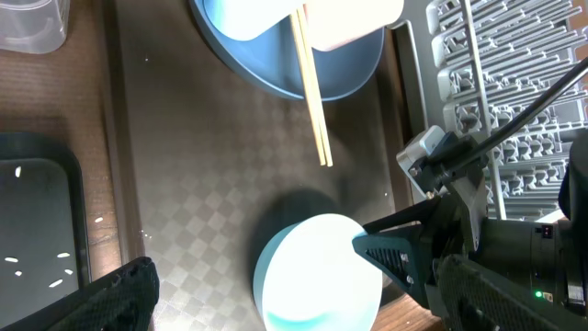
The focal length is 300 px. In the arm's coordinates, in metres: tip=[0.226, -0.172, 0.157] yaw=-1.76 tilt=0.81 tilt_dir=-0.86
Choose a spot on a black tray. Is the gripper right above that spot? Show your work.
Black tray: pixel (41, 194)
Going straight down, the gripper lands at: (180, 234)
Gap right in the picture ≈ -0.087 m
Gap up in the picture ≈ 0.028 m
Picture right, in the arm's axes = (cos(yaw), sin(yaw)) = (cos(-1.76), sin(-1.76)) = (-0.188, -0.982)
Picture up, in the arm's axes = (-sin(yaw), cos(yaw)) = (0.982, -0.188)
Move = gap right * picture right + gap up * picture up = -0.087 * (-0.188, -0.982) + 0.028 * (0.982, -0.188) = (0.044, 0.080) m
Goal = tip + move = (0.226, -0.172) + (0.044, 0.080) = (0.270, -0.092) m
Length of the move = sqrt(0.044^2 + 0.080^2) = 0.091 m
Lined up (within 0.02 m)? 0.091 >= 0.02, so no
